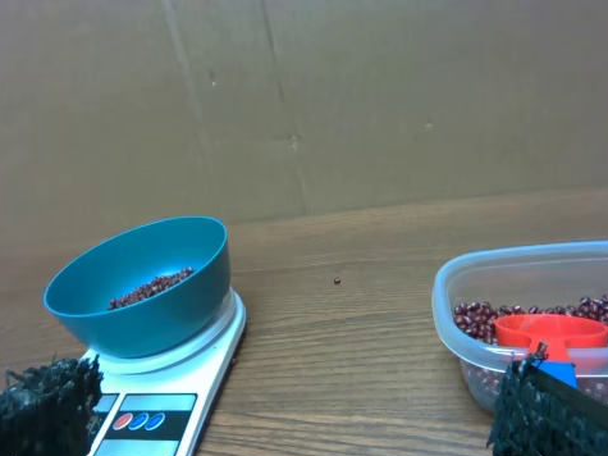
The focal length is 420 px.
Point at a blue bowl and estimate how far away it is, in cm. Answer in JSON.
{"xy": [138, 331], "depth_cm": 32.3}
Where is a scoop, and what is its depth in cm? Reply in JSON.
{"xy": [562, 327], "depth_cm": 26.6}
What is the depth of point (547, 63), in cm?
49.7
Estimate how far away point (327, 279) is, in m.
0.474
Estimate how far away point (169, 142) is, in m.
0.654
